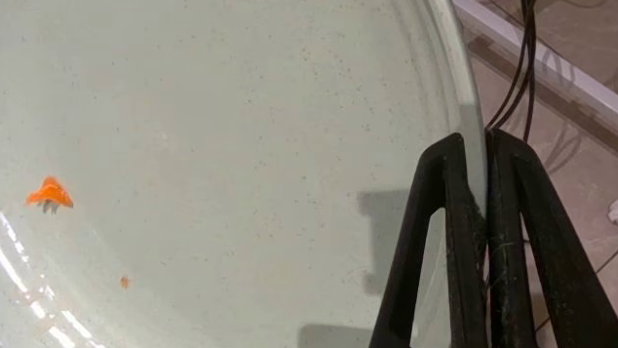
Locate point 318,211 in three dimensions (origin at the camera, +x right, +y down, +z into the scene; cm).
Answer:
(0.3, 1.0, 16.9)

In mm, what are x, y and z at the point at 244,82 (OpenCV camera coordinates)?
(-16, -24, 172)

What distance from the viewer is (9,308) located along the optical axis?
217 mm

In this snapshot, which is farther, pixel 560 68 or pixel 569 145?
pixel 569 145

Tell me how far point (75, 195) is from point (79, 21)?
0.180 ft

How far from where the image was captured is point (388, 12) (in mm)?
140

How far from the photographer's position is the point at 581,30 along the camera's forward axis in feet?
2.997

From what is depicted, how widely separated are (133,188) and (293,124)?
0.211 feet

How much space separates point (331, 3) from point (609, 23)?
0.909 m

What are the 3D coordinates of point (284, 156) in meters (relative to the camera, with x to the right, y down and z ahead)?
(-0.006, -0.005, 0.171)

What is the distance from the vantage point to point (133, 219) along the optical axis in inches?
8.18

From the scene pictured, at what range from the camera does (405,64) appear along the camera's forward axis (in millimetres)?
141

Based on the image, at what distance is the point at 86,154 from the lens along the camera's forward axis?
0.208m

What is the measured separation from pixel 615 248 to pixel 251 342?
695mm

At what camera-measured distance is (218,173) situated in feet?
0.611

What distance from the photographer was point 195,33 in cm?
17.5

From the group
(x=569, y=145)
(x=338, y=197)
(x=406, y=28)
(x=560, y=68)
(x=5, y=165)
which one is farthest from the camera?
(x=569, y=145)

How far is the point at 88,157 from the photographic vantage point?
8.19 inches

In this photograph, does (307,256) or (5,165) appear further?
(5,165)

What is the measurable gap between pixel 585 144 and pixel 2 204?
0.774m

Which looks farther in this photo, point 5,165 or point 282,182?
point 5,165

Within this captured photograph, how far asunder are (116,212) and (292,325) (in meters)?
0.068

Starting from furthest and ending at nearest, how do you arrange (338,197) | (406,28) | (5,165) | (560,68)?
(560,68), (5,165), (338,197), (406,28)
